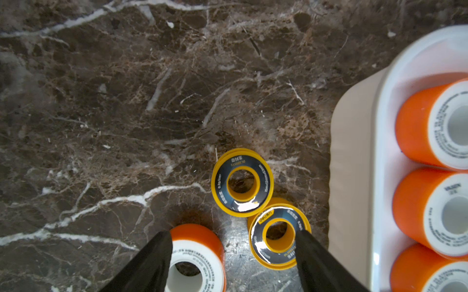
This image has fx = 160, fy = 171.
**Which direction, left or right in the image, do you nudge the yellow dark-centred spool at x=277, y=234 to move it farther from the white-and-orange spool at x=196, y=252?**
right

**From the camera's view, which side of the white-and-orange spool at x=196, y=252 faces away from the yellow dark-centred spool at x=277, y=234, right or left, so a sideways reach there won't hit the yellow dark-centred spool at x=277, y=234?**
left

